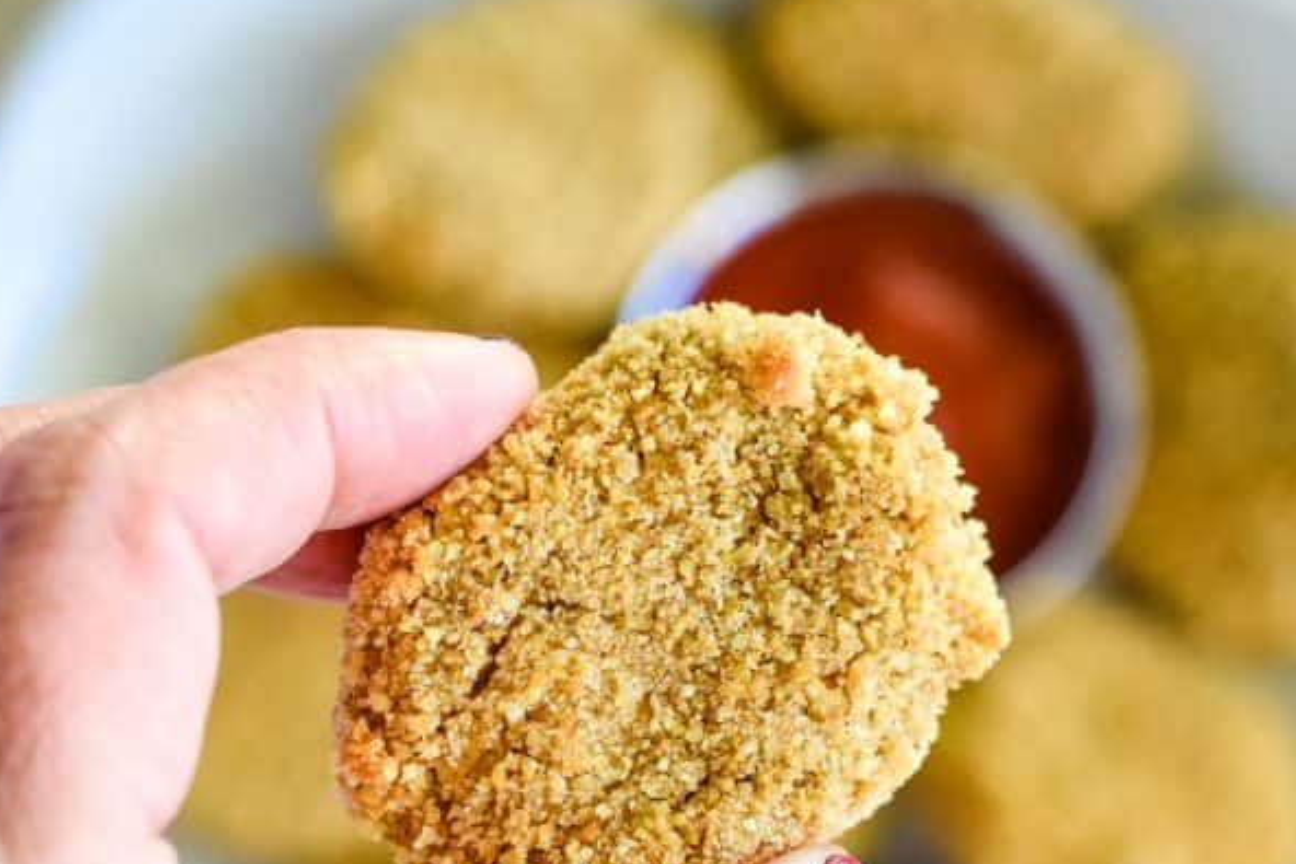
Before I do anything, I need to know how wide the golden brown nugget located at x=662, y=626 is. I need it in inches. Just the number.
2.2
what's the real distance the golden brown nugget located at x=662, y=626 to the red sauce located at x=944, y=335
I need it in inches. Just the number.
5.0
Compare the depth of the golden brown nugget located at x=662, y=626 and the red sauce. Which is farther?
red sauce
